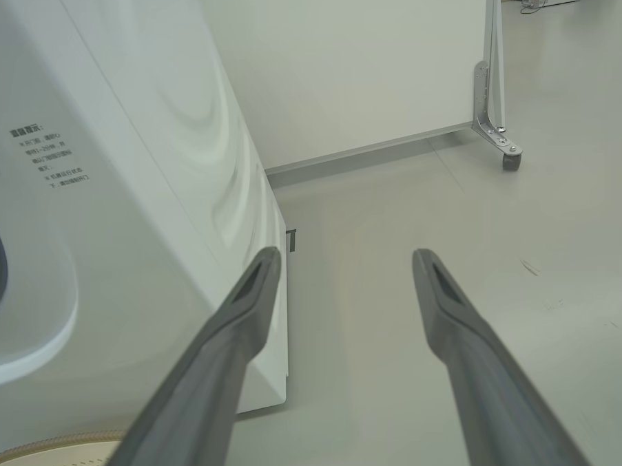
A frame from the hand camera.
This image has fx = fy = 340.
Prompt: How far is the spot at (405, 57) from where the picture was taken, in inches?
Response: Roughly 29.2 inches.

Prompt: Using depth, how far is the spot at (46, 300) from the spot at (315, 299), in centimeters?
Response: Best guess: 40.4 centimeters.

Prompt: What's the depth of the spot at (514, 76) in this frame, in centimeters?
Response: Close to 120.7 centimeters.

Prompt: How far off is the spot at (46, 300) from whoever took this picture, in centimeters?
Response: 32.3 centimeters from the camera.

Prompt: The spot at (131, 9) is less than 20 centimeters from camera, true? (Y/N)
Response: N

